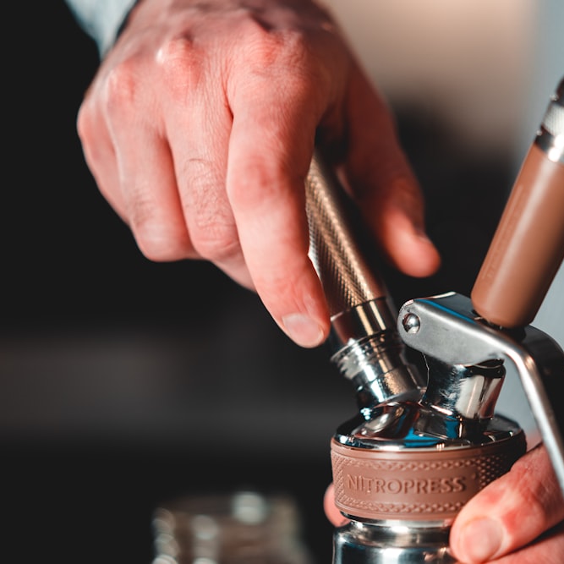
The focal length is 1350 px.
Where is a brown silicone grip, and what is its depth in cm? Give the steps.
Pixel: (416, 479)
Edge pixels: (335, 490), (524, 451)
Apparent size = sqrt((524 - 335)^2 + (490 - 451)^2) = 193 px
Physical size ≈ 6.3 cm
Depth = focal length * physical size / apparent size = 1350 * 6.3 / 193 = 44.1 cm
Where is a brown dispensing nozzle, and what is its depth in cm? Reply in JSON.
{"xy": [556, 182], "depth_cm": 39.7}
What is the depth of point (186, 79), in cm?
50.6
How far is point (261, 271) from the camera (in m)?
0.468
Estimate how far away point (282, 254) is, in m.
0.463
